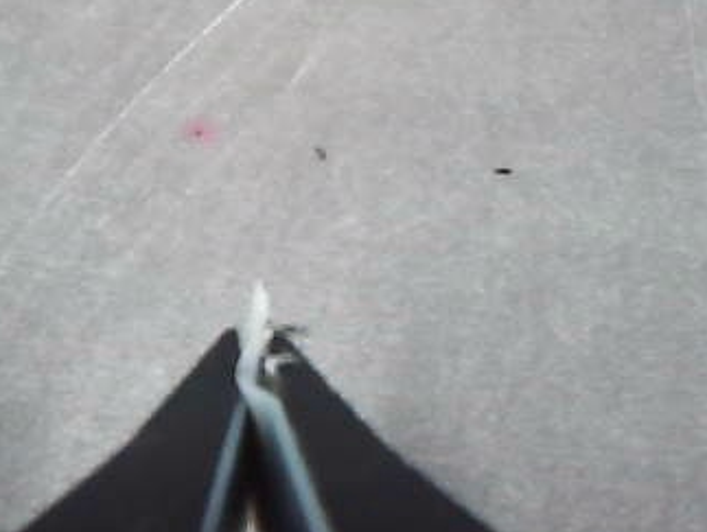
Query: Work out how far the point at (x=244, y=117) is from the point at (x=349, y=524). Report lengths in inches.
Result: 8.5 inches
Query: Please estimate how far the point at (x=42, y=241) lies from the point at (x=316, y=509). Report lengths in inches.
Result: 7.2 inches
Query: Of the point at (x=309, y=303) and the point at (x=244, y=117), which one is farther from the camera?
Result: the point at (x=244, y=117)
